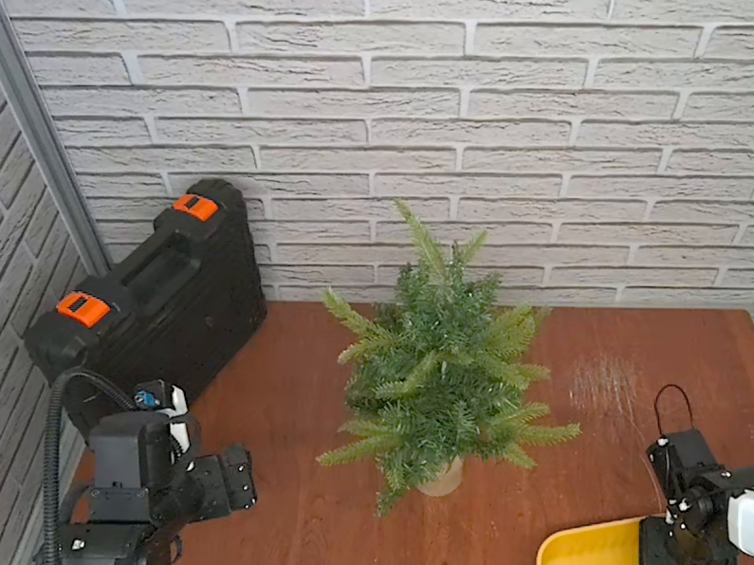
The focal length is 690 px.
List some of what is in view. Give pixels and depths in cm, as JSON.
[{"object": "small green christmas tree", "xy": [439, 379], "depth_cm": 84.1}, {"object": "beige tree pot", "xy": [450, 477], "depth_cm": 96.7}, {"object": "black plastic tool case", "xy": [189, 295], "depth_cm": 95.5}]
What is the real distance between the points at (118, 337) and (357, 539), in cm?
41.0
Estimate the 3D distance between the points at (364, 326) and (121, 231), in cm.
58.6
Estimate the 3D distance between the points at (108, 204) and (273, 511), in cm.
57.2
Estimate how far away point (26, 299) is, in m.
0.981
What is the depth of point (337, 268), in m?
1.208
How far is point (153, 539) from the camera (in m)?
0.538
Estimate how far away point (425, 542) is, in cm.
94.8
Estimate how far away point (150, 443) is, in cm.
57.9
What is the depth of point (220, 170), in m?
1.063
